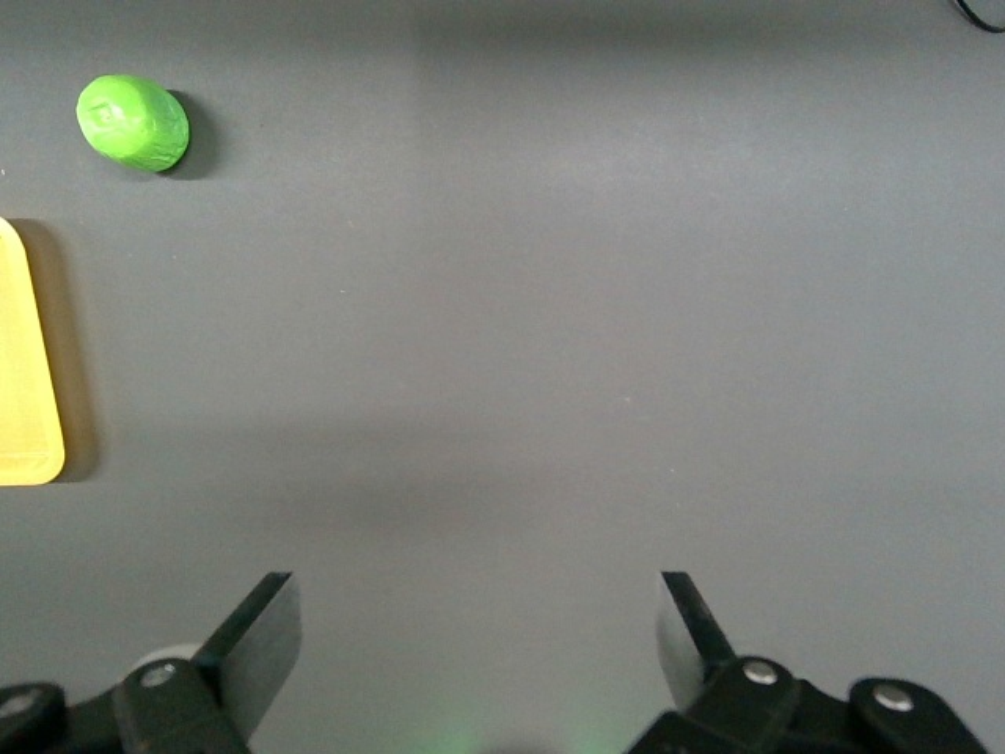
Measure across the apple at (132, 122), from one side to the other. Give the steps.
Physical span ≈ 7.5 cm
Edge pixels: (115, 161), (151, 81)
Span in the image = √((151 − 115)² + (161 − 81)²) = 88 px
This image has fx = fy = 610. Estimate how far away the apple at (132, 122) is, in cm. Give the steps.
Distance = focal length × physical span / span in the image = 610 × 7.5 / 88 = 52.0 cm
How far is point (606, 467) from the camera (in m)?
0.610
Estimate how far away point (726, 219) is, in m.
0.555
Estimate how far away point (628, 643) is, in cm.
65.1
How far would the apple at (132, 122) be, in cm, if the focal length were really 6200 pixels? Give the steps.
Distance = focal length × physical span / span in the image = 6200 × 7.5 / 88 = 528.4 cm
